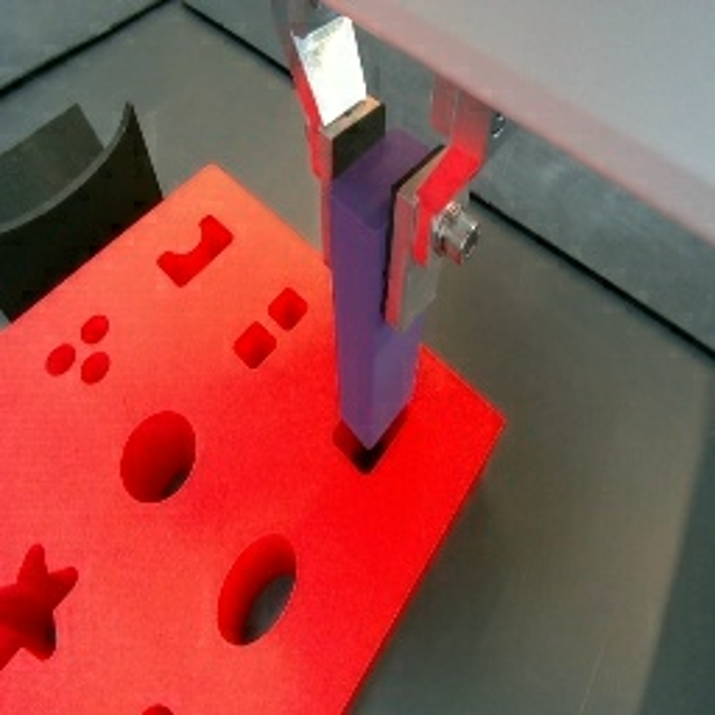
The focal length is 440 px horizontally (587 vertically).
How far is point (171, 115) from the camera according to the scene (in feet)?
1.314

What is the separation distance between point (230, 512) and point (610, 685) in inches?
7.50

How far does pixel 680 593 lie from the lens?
0.225 meters

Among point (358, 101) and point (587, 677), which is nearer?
point (358, 101)

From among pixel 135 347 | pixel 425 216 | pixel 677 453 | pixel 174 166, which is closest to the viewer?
pixel 425 216

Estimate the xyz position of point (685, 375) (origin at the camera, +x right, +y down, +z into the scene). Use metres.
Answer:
(0.219, 0.007, 0.282)

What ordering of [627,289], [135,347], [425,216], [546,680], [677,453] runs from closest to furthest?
[425,216] < [546,680] < [135,347] < [677,453] < [627,289]

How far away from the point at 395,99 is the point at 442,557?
0.289m

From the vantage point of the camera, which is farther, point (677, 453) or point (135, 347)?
point (677, 453)

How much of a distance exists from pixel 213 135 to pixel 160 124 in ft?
0.171

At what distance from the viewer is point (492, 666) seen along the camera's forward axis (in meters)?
0.211

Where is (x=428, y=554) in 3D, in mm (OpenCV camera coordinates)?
(34, 62, 187)

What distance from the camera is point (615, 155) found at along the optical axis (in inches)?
2.48

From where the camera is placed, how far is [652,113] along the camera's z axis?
5.9cm

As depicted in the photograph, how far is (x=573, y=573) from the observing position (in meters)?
0.230

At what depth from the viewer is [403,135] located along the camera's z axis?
0.452 ft

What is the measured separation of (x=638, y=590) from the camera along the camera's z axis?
0.226m

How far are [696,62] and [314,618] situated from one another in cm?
17.0

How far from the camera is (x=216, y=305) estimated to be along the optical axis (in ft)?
0.799

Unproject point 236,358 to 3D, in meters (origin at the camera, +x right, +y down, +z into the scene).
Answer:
(-0.059, -0.001, 0.228)

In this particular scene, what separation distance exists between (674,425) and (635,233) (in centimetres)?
10.2

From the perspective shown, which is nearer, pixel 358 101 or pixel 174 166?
pixel 358 101

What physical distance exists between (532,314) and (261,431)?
0.199 m
